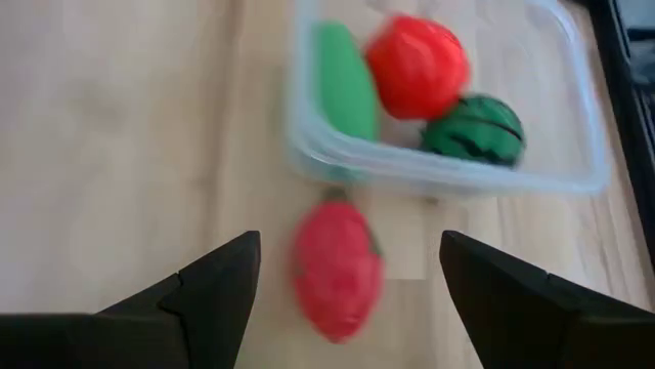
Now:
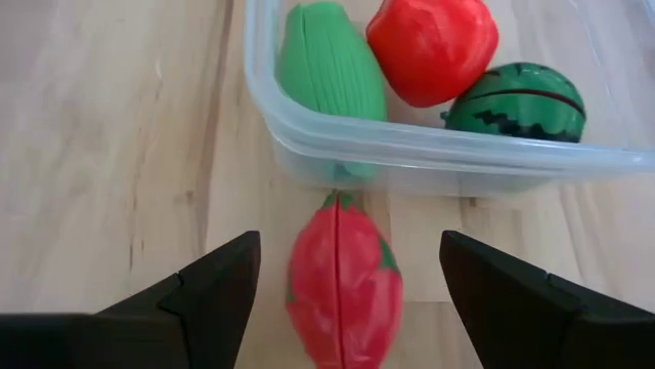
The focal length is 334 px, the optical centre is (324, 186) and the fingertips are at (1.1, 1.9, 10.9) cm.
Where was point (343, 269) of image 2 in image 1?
[339, 254]
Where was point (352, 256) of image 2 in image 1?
[347, 244]
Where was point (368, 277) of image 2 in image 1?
[359, 261]
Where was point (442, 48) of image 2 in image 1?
[427, 79]
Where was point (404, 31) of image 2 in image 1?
[399, 62]
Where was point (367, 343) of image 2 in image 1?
[355, 309]
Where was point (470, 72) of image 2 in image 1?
[445, 98]
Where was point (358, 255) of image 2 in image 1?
[351, 244]
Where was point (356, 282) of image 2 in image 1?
[349, 264]
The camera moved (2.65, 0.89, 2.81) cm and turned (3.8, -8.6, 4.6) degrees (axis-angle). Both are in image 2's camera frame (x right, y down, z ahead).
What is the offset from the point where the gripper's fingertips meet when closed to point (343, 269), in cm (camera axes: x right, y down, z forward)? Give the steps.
Same point in image 1: (339, 254)
Lens distortion: small
Without the rotation = (339, 254) rotated by (-3.8, 8.6, -4.6) degrees = (397, 275)
Shift in x = 397 - 343 = 54 px
Pixels from centre = 397 - 324 = 73 px
Depth = (focal length * move right - pixels from centre * move ahead) / shift = (334 * 2.65 - 73 * 2.81) / 54 = (885.1 - 205.13) / 54 = 679.97 / 54 = 12.6 cm
Right of the camera = (x - centre x) * depth / focal length = (343 - 324) * 12.6 / 334 = 0.7 cm
Down from the camera = (y - centre y) * depth / focal length = (269 - 186) * 12.6 / 334 = 3.1 cm
From the fingertips = (right, down, depth) - fingertips = (0.7, 3.1, 12.6) - (1.1, 1.9, 10.9) = (-0.4, 1.2, 1.7) cm
Between the fingers? maybe
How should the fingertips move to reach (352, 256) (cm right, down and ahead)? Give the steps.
Same point in image 1: (347, 244)
Lens distortion: small
Without the rotation = (347, 244) rotated by (-3.8, 8.6, -4.6) degrees = (405, 265)
Shift in x = 405 - 352 = 53 px
Pixels from centre = 405 - 324 = 81 px
Depth = (focal length * move right - pixels from centre * move ahead) / shift = (334 * 2.65 - 81 * 2.81) / 53 = (885.1 - 227.61) / 53 = 657.49 / 53 = 12.4 cm
Right of the camera = (x - centre x) * depth / focal length = (352 - 324) * 12.4 / 334 = 1.0 cm
Down from the camera = (y - centre y) * depth / focal length = (256 - 186) * 12.4 / 334 = 2.6 cm
From the fingertips = (right, down, depth) - fingertips = (1.0, 2.6, 12.4) - (1.1, 1.9, 10.9) = (-0.1, 0.7, 1.5) cm
Between the fingers? maybe
